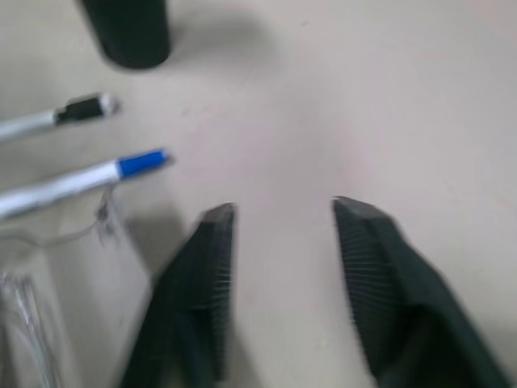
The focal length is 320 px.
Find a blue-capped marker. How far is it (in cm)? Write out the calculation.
Position in the image: (27, 198)
Edge pixels: (79, 170), (85, 190)
Size in the image = sqrt((85 - 79)^2 + (190 - 170)^2) = 21 px
Physical size: about 1.4 cm
Distance from the camera = focal length * physical size / size in the image = 320 * 1.4 / 21 = 21.3 cm
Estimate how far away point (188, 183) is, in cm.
21.9
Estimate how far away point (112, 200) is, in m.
0.209
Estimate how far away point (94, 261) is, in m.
0.190
